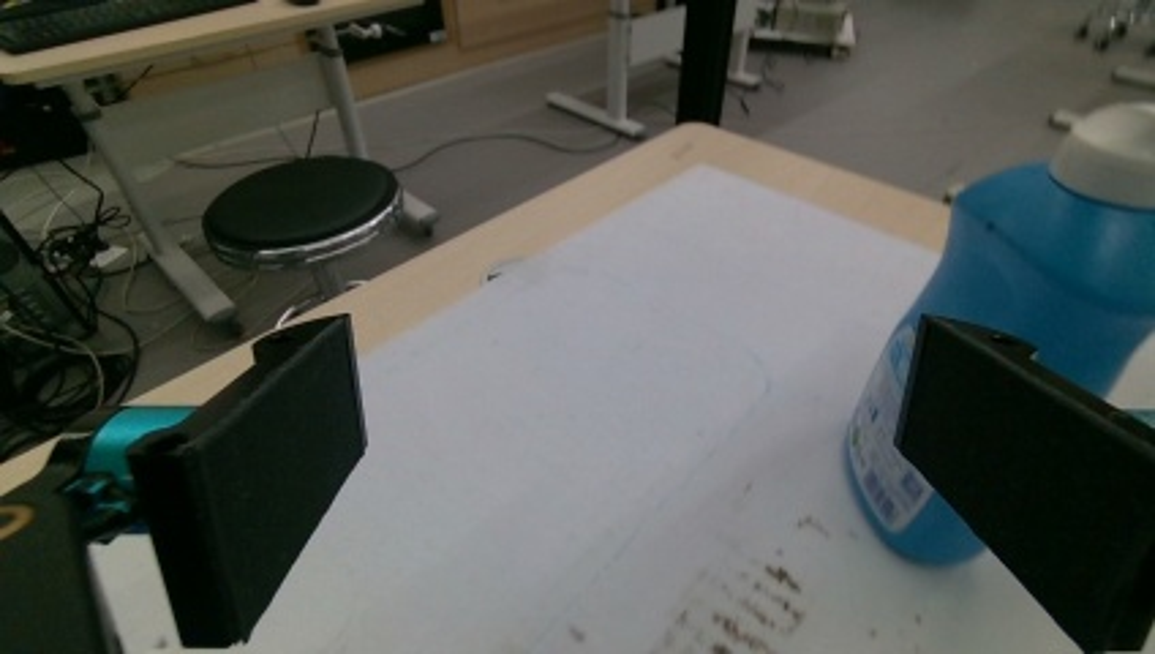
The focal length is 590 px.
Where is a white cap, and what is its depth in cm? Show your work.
Location: (1104, 156)
Endpoints: (1101, 110), (1101, 200)
Apparent size = 200 - 110 = 90 px
Real size ~ 2.7 cm
Distance = focal length * real size / apparent size = 590 * 2.7 / 90 = 17.7 cm
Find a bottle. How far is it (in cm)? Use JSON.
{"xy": [1044, 273], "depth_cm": 17.8}
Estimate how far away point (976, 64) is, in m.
2.23
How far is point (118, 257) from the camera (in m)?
1.50
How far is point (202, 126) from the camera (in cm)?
136.8
